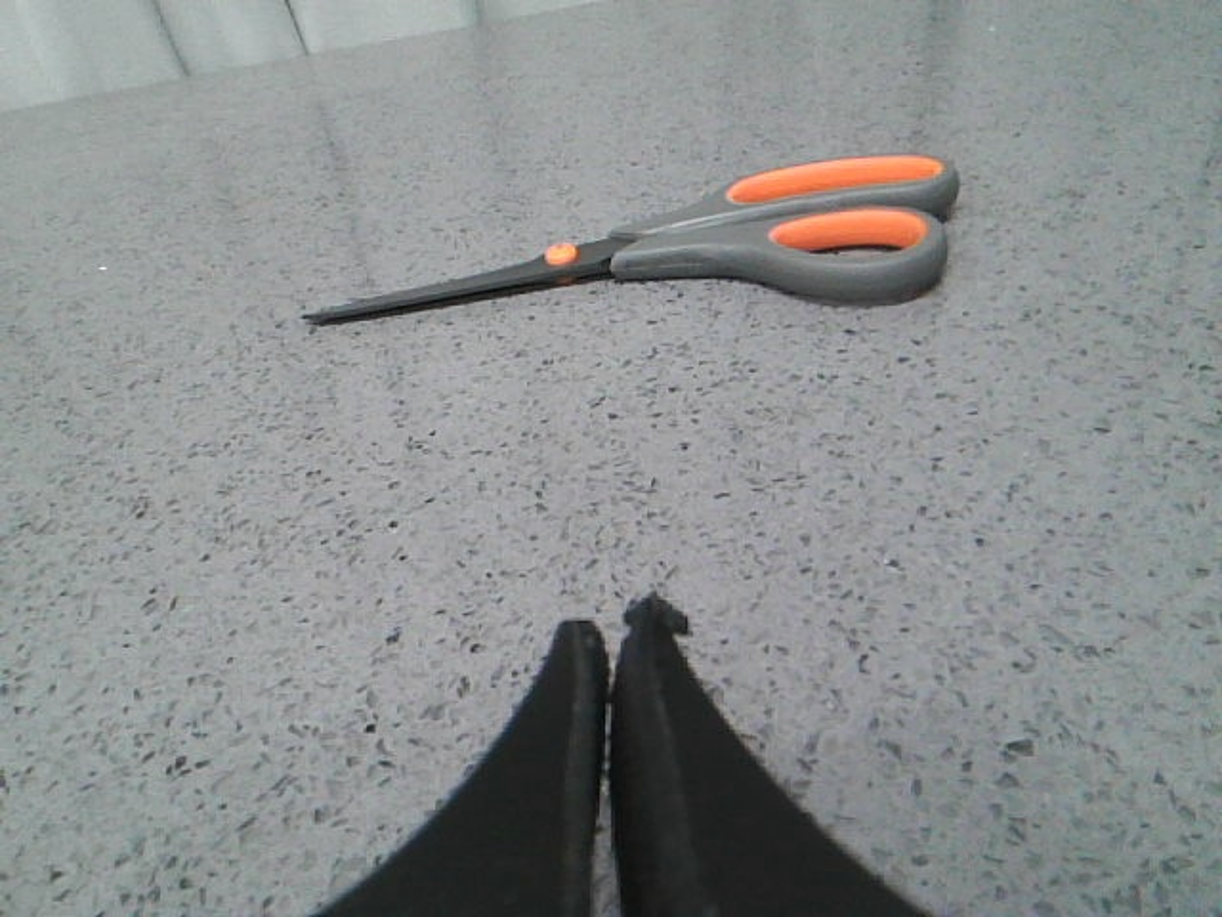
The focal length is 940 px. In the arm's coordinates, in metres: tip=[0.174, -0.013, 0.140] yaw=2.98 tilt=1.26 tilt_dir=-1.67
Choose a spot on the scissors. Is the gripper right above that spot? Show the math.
Scissors: pixel (737, 228)
Going straight down, the gripper lands at: (646, 849)
Error right in the picture ≈ 0.033 m
Error up in the picture ≈ 0.185 m
Picture right, in the arm's axes = (cos(yaw), sin(yaw)) = (cos(2.98), sin(2.98)) = (-0.987, 0.161)
Picture up, in the arm's axes = (-sin(yaw), cos(yaw)) = (-0.161, -0.987)
Move = error right × picture right + error up × picture up = 0.033 × (-0.987, 0.161) + 0.185 × (-0.161, -0.987) = (-0.062, -0.177) m
Target = tip + move = (0.174, -0.013) + (-0.062, -0.177) = (0.112, -0.190) m
Length of the move = √((-0.062)² + (-0.177)²) = 0.188 m
Lined up (within 0.02 m)? 0.188 ≥ 0.02, so no
